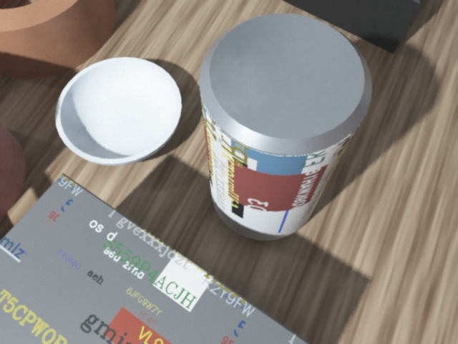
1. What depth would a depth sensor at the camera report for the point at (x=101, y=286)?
17.3 cm.
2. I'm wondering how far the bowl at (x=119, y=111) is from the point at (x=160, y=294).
15.6 cm.
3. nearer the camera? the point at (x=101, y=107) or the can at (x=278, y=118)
The can at (x=278, y=118).
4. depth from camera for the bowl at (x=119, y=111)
28.7 cm.
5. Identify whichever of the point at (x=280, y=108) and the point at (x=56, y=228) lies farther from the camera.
The point at (x=56, y=228).
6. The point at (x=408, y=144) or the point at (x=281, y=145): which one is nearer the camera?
The point at (x=281, y=145).
